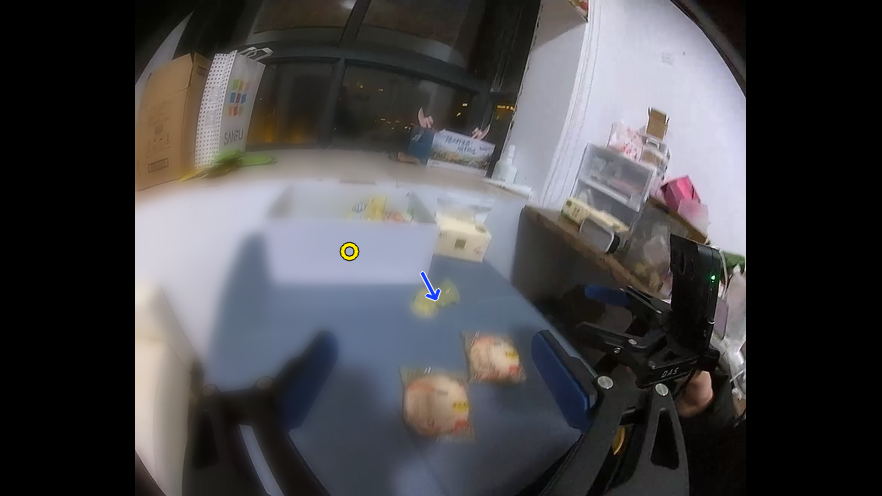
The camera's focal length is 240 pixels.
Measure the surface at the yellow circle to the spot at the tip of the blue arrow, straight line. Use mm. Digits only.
153
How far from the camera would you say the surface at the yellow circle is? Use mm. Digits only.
341
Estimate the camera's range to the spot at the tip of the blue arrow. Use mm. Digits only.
371
